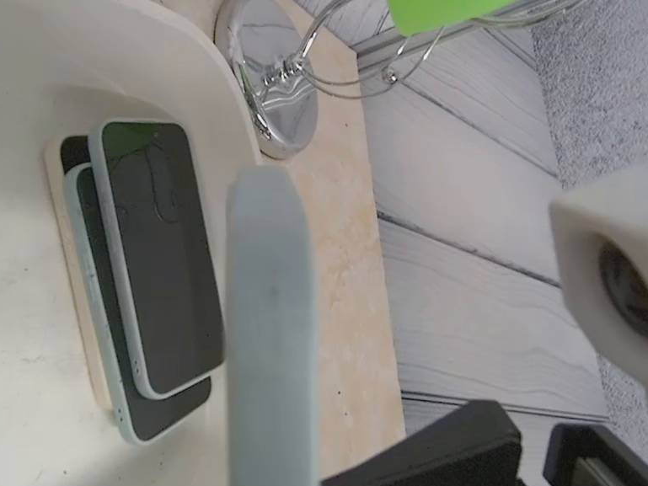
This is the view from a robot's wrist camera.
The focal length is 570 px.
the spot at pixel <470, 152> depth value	0.714 m
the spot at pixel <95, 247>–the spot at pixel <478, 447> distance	0.220 m
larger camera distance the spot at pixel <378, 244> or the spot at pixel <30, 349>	The spot at pixel <378, 244>
